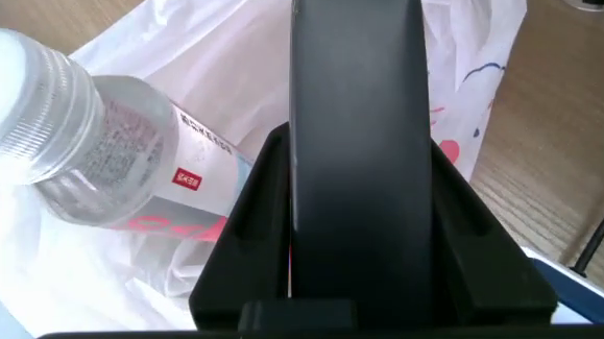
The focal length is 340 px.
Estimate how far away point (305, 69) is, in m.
0.09
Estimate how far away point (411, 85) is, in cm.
8.7
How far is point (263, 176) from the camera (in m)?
0.10
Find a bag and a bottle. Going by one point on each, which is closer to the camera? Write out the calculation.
Bag: pixel (83, 279), depth ≈ 18.8 cm
Bottle: pixel (127, 168), depth ≈ 11.0 cm
Comparison: 11.0 < 18.8
Answer: bottle
